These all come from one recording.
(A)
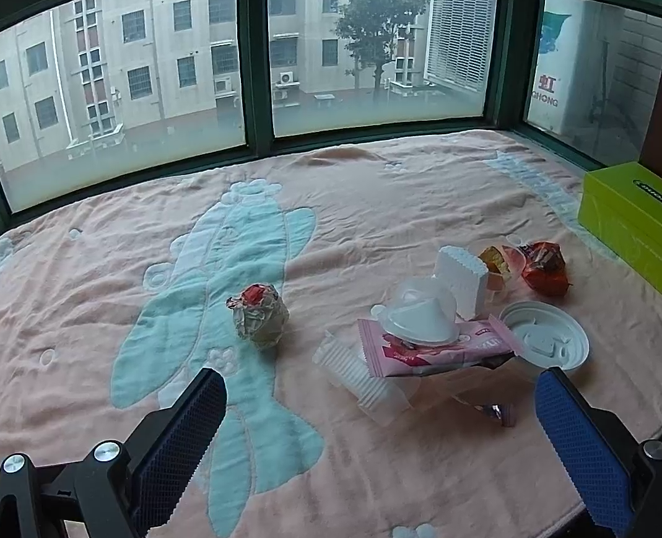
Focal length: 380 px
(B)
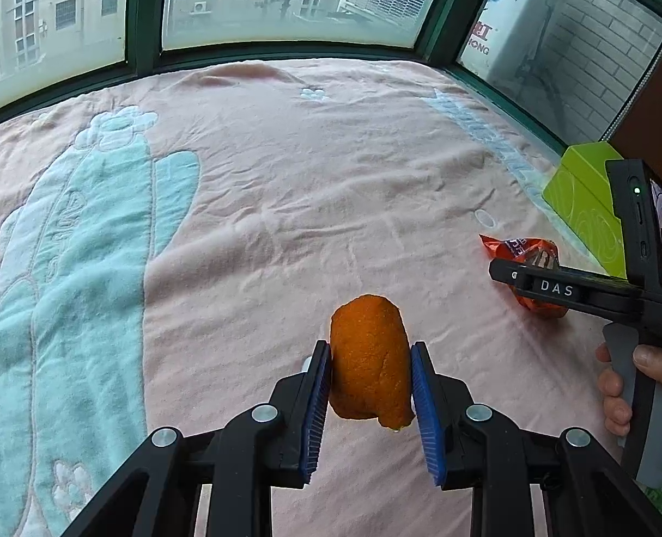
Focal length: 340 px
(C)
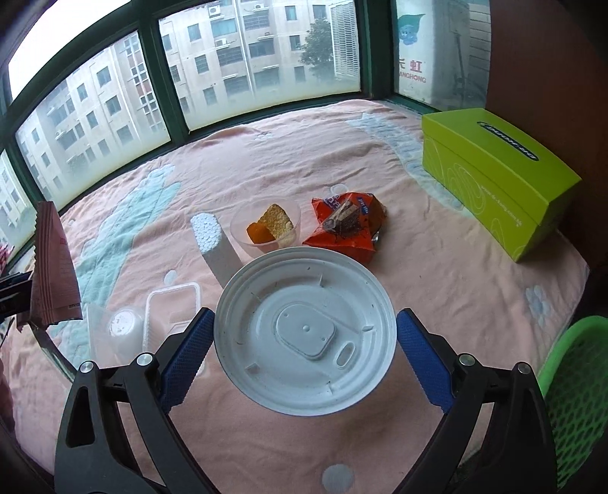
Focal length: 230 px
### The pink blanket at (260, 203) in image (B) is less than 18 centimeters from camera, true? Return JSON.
{"result": false}

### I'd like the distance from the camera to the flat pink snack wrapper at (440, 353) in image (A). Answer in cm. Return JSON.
{"result_cm": 26.5}

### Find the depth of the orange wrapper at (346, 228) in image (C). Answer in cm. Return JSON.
{"result_cm": 20.5}

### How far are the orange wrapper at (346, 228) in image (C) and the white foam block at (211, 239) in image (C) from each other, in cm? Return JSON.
{"result_cm": 11.4}

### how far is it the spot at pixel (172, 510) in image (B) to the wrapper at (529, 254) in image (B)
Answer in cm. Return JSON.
{"result_cm": 29.4}

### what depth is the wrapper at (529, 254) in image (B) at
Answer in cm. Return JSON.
{"result_cm": 25.2}

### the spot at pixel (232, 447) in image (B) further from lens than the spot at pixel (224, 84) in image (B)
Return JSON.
{"result": false}

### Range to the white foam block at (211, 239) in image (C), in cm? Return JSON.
{"result_cm": 16.9}

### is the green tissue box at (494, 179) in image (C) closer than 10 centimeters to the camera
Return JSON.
{"result": false}

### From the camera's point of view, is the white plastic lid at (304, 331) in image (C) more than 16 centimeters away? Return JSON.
{"result": false}

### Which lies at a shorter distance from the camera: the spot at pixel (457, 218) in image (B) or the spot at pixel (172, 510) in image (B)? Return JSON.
{"result": "spot at pixel (172, 510) in image (B)"}

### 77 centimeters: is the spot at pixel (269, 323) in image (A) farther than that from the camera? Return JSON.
{"result": false}

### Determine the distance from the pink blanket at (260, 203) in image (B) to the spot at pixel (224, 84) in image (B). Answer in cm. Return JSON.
{"result_cm": 23.8}

